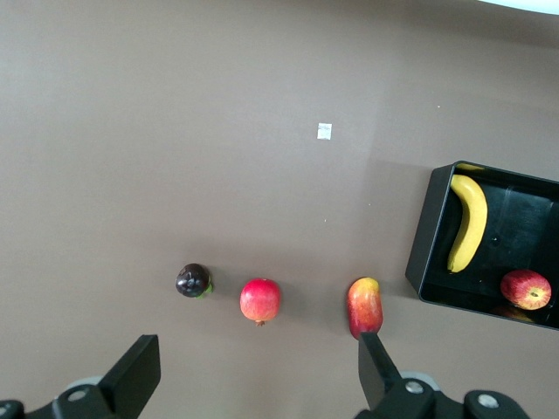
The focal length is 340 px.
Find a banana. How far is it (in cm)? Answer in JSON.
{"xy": [465, 187], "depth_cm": 61.3}
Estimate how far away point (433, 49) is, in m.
0.603
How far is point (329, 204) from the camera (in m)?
0.645
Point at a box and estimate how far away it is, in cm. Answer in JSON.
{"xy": [521, 235], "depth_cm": 64.9}
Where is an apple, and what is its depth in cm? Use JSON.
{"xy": [525, 287], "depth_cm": 60.9}
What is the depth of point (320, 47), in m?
0.607
